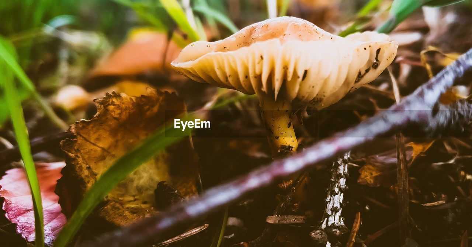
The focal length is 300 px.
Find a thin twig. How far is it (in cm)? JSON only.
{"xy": [401, 173], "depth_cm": 5.9}
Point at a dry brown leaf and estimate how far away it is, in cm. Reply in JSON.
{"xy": [115, 144], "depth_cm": 6.7}
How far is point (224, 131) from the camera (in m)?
0.085
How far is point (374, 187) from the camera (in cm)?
6.2
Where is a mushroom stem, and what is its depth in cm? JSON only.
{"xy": [278, 124], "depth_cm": 6.6}
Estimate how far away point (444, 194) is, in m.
0.059
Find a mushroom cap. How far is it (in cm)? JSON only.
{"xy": [288, 60], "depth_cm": 5.2}
